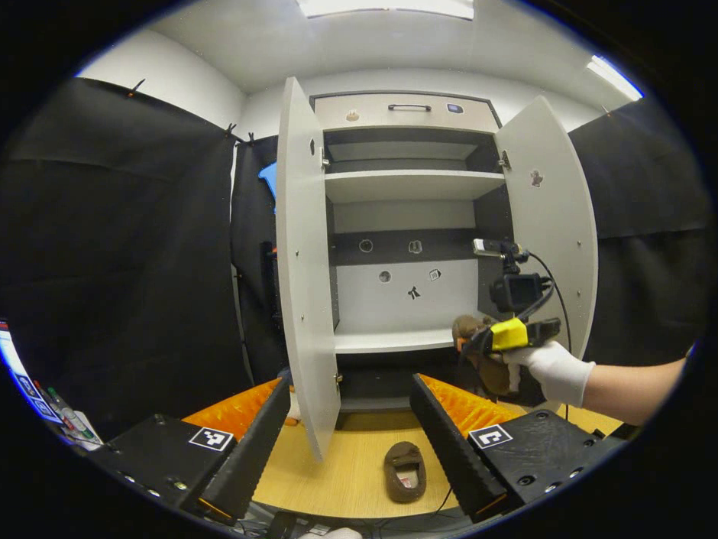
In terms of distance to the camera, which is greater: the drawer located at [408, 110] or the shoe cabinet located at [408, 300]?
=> The shoe cabinet.
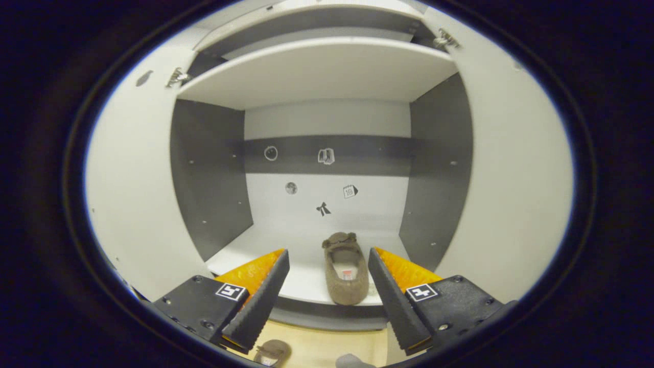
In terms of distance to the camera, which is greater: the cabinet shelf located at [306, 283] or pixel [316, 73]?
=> The cabinet shelf located at [306, 283].
